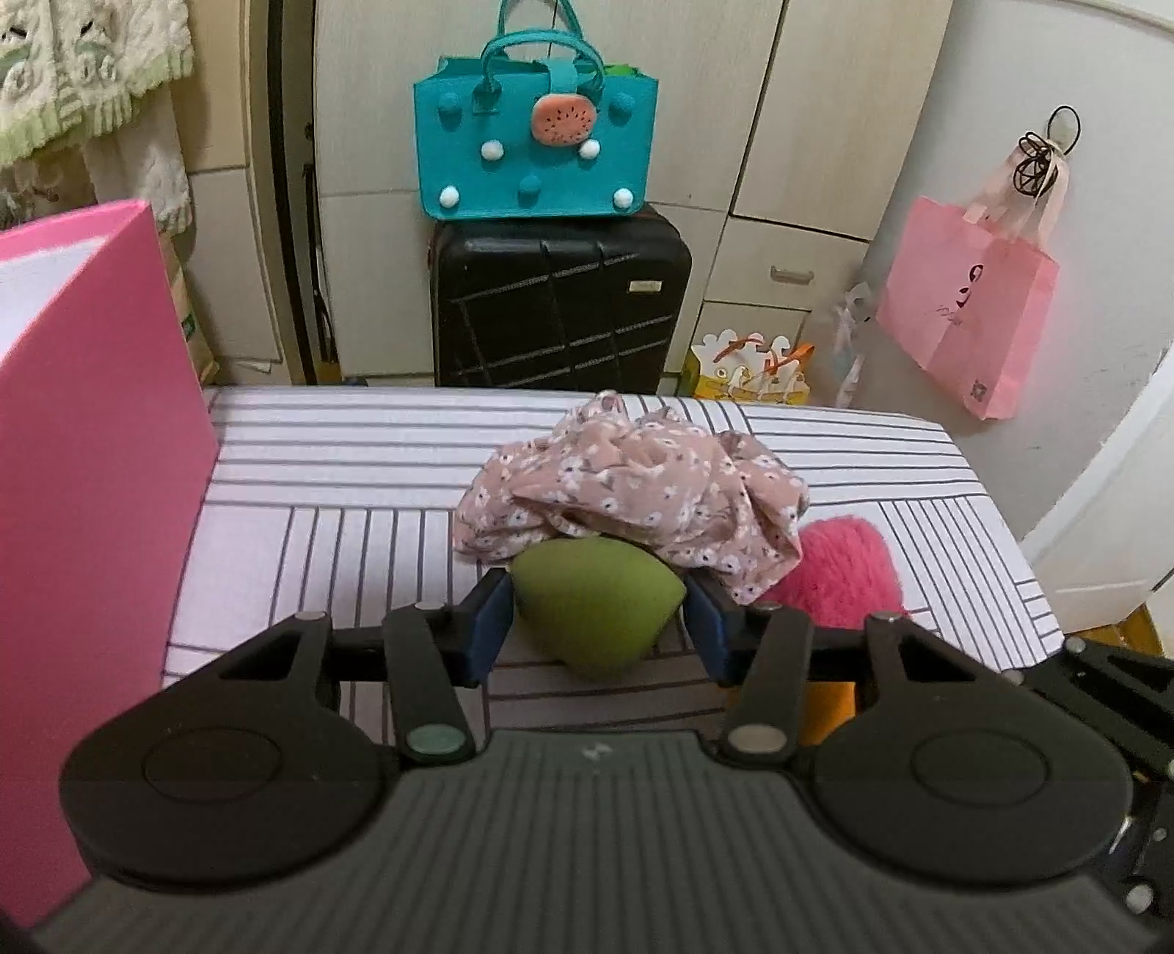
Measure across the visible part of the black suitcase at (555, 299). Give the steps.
Physical span ≈ 34.0 cm
Endpoints: (431, 299), (682, 299)
Span in the image = 682 - 431 = 251 px
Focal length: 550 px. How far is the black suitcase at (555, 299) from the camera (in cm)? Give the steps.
Distance = focal length * physical span / span in the image = 550 * 34.0 / 251 = 74.5 cm
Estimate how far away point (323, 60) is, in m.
0.555
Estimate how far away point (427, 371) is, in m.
1.006
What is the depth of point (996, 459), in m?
0.669
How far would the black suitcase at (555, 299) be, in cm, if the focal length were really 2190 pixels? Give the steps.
Distance = focal length * physical span / span in the image = 2190 * 34.0 / 251 = 296.7 cm
